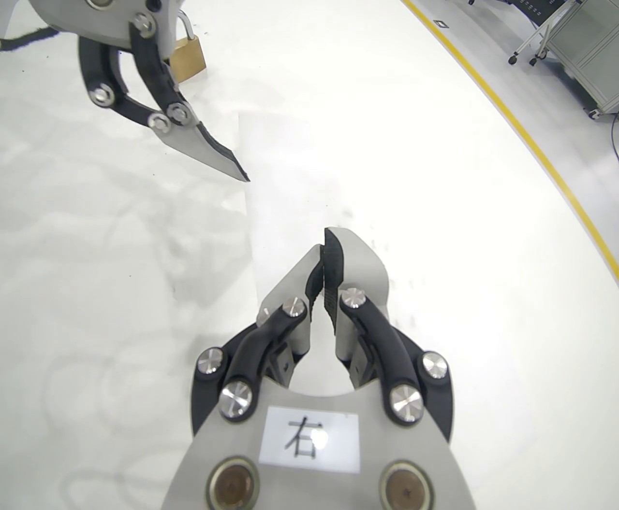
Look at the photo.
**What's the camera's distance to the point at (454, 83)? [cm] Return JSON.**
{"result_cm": 31.2}

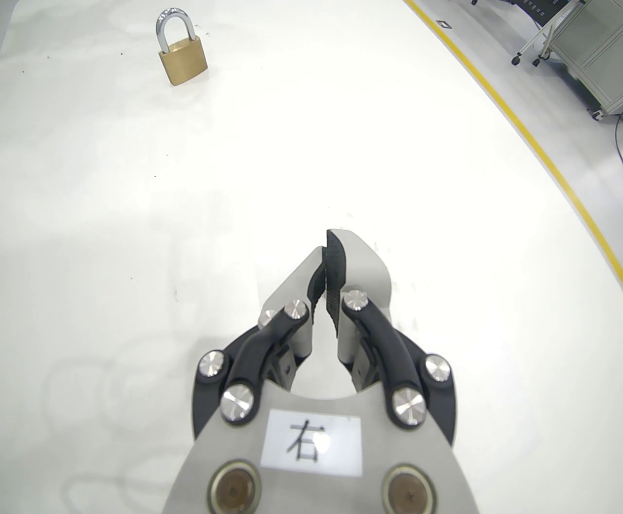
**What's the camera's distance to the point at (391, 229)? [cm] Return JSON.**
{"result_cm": 21.2}

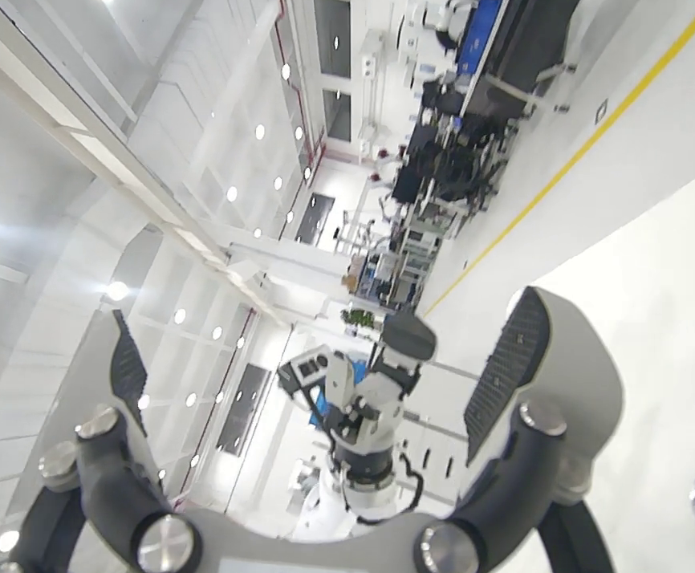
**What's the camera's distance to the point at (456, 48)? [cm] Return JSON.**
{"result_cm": 376.3}

